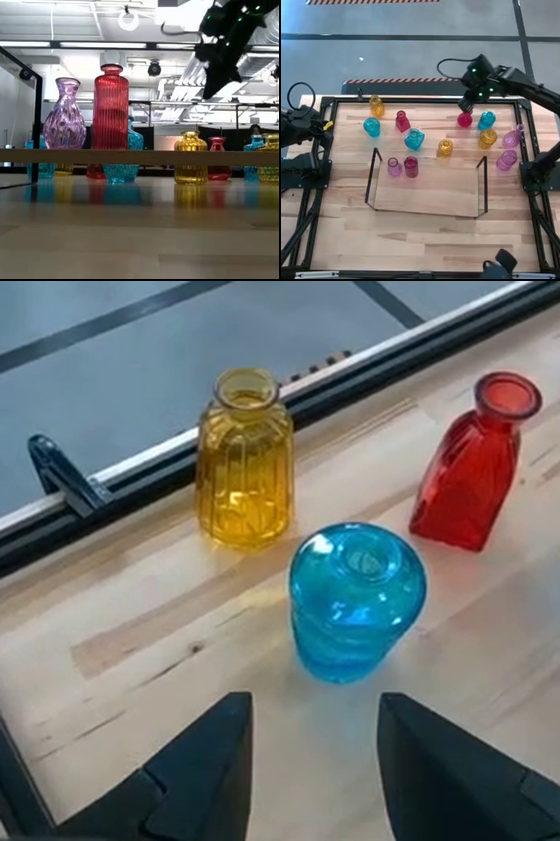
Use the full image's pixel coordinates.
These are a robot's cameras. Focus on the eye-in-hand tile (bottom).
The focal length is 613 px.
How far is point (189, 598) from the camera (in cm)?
39.0
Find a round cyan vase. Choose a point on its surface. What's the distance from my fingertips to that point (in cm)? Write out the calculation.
Where the fingertips would meet: at (324, 720), depth: about 11.0 cm
Round cyan vase: at (357, 600), depth: about 29.4 cm
Ahead = object depth - fingertip depth = 29.4 - 11.0 = 18.4 cm
Right of the fingertips: about 3.3 cm
Down from the fingertips: about -2.5 cm
Distance = sqrt(ahead^2 + right^2 + down^2) = sqrt(18.4^2 + 3.3^2 + (-2.5)^2) = 18.9 cm
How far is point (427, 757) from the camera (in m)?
0.081
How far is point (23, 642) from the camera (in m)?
0.371
